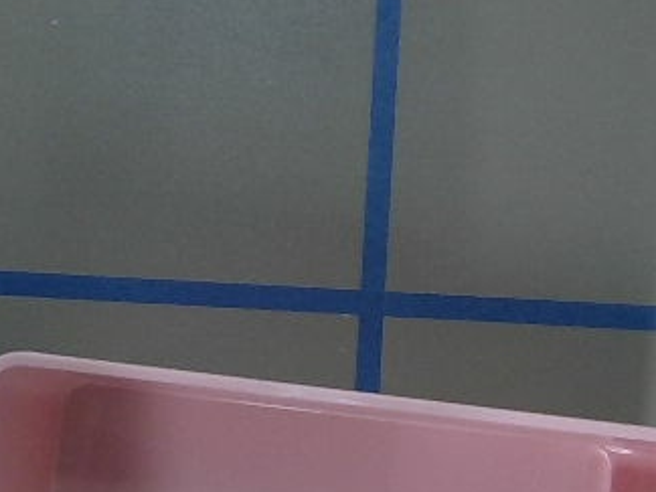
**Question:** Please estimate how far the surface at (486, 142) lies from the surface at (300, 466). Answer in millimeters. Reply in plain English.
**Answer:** Going straight from the surface at (486, 142) to the surface at (300, 466) covers 154 mm.

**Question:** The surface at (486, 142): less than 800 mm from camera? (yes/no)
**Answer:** yes

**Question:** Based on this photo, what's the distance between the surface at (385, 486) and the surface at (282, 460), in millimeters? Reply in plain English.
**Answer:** The real-world distance between the surface at (385, 486) and the surface at (282, 460) is approximately 43 mm.

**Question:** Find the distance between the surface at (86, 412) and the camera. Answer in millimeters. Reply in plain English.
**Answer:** From the lens, the surface at (86, 412) is about 369 mm away.

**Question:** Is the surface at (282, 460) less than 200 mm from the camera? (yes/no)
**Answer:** no

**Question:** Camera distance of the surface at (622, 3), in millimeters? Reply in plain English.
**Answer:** The z-distance from the camera to the surface at (622, 3) is 415 mm.

